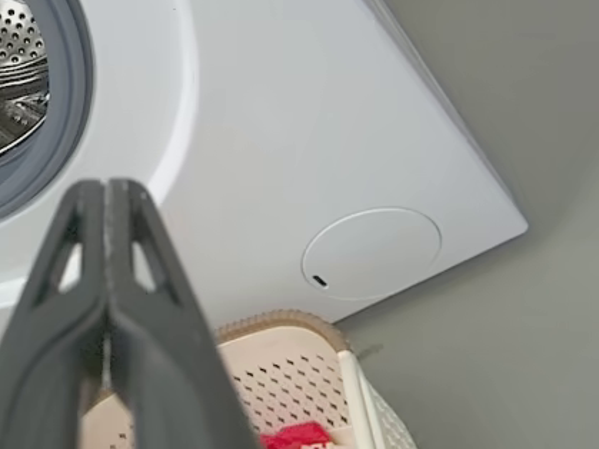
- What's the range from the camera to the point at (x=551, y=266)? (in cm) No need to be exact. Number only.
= 67
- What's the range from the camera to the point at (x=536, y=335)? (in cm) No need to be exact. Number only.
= 64
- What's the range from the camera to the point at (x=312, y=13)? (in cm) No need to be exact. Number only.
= 47
